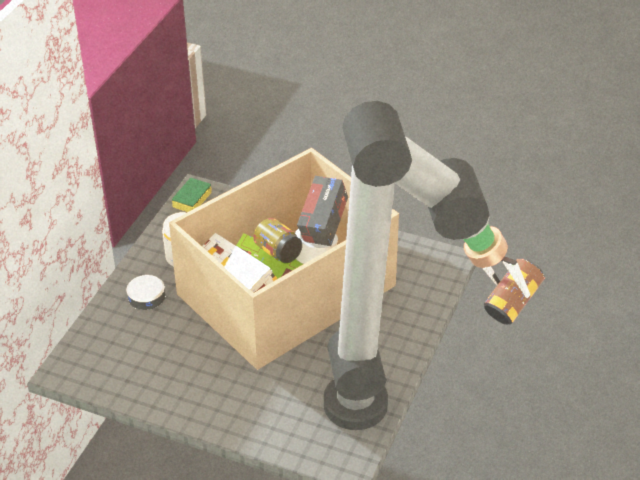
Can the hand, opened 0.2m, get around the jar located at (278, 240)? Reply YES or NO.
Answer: YES
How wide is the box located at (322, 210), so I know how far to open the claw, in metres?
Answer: Best guess: 0.08m.
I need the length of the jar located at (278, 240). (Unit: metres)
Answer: Approximately 0.11m.
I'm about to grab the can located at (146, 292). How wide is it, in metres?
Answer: I'd estimate 0.08m.
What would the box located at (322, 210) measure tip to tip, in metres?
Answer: Maybe 0.15m.
